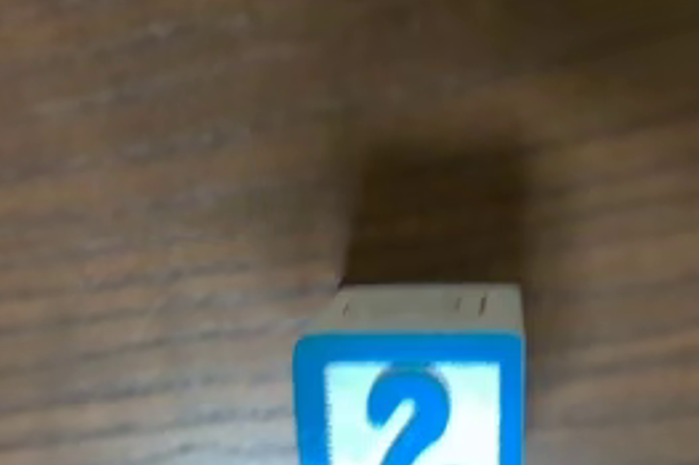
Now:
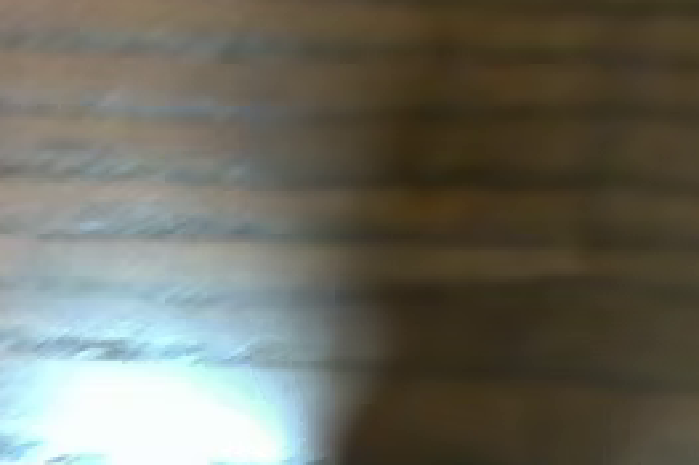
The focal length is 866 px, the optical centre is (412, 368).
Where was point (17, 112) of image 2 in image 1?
out of view
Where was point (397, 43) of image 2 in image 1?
[37, 319]
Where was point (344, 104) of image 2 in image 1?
[17, 360]
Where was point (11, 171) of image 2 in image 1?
out of view
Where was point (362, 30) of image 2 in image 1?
[15, 315]
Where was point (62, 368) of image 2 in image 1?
out of view
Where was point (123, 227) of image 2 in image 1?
out of view
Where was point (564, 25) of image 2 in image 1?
[131, 290]
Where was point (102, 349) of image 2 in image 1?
out of view
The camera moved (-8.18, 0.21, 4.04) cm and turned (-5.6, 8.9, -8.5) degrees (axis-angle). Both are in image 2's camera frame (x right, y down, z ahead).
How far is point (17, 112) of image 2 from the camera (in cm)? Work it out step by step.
Same point in image 1: out of view, so can't triangulate
Estimated depth ≈ 9.7 cm
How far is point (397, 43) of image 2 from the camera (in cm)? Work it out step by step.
Same point in image 1: (37, 319)
Lens distortion: small
Corrected for the turn = (37, 319) rotated by (5.6, -8.9, 8.5) degrees = (-123, 154)
Disparity in x = -123 - 397 = -520 px
Pixels from centre = -123 - 412 = -535 px
Depth = (focal length * move right - pixels from centre * move ahead) / disparity = (866 * (-8.18) - (-535) * 4.04) / (-520) = (-7083.88 - (-2161.4)) / (-520) = -4922.48 / (-520) = 9.5 cm
